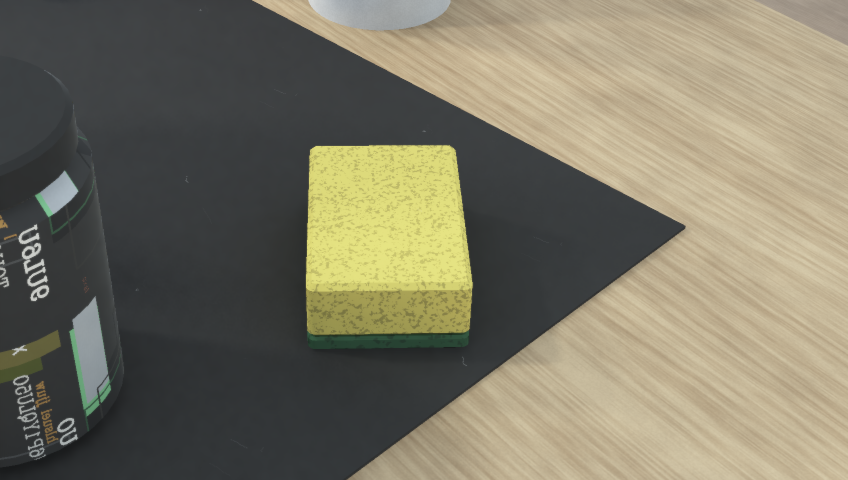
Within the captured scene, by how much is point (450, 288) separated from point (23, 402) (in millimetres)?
147

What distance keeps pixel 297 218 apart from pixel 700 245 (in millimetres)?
164

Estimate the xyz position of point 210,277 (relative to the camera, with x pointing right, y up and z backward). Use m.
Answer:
(-0.082, -0.014, -0.502)

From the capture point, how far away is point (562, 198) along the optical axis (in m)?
0.550

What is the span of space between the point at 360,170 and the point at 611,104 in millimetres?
158

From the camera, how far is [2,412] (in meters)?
0.402

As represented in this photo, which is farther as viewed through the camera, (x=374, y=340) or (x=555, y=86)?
(x=555, y=86)

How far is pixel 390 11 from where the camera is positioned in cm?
65.7

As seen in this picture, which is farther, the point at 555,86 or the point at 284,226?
the point at 555,86

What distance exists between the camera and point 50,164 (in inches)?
14.69

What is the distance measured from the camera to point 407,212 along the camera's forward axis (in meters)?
0.489

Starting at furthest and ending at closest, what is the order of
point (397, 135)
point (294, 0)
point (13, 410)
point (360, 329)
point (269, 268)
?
point (294, 0) → point (397, 135) → point (269, 268) → point (360, 329) → point (13, 410)

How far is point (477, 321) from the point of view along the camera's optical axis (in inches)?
19.16

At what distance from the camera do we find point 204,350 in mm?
470

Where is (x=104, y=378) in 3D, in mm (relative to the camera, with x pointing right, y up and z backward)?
(-105, -45, -428)

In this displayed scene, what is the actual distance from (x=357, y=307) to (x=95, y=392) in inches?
3.70

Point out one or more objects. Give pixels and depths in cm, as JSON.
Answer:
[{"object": "sponge", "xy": [386, 249], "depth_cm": 47.1}]

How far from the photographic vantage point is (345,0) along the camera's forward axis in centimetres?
65.7
